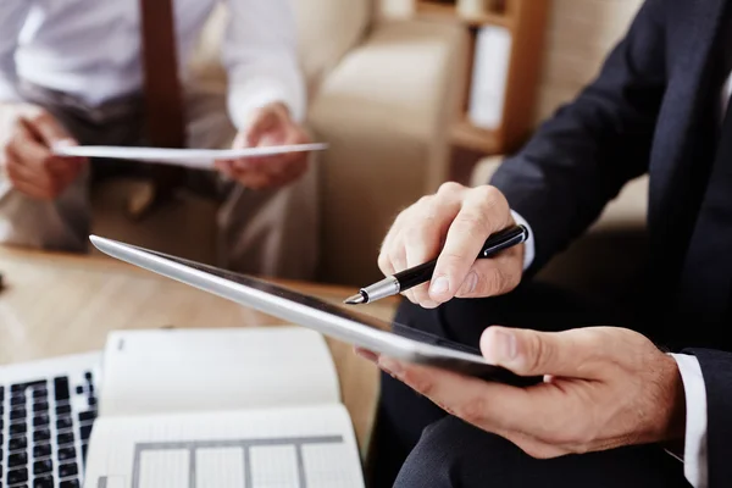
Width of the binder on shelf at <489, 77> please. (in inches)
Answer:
2.4 inches.
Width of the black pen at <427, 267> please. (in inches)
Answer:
0.5 inches.
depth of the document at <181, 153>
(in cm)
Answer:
101.6 centimeters.
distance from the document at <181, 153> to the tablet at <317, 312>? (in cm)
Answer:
37.6 centimeters.
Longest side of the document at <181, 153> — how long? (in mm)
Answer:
233 millimeters.
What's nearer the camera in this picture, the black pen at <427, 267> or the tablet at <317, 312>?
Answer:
The tablet.
